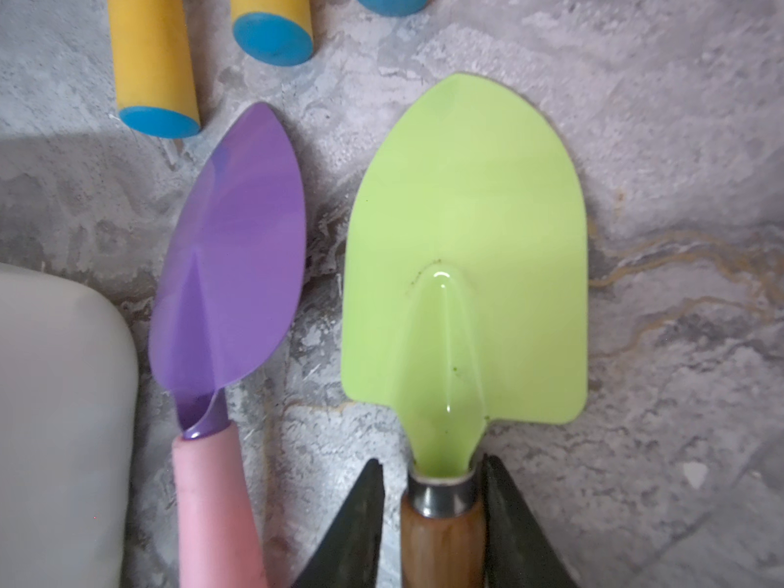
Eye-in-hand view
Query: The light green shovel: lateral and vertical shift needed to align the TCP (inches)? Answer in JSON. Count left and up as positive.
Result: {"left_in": -0.3, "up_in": 1.7}
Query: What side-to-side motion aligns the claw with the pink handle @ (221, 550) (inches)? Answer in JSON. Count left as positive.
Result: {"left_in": 2.6}
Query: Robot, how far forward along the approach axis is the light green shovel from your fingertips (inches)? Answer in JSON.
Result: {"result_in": 0.4}
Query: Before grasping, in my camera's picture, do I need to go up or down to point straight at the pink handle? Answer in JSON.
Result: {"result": "down"}
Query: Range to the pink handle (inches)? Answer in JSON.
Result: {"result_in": 3.9}
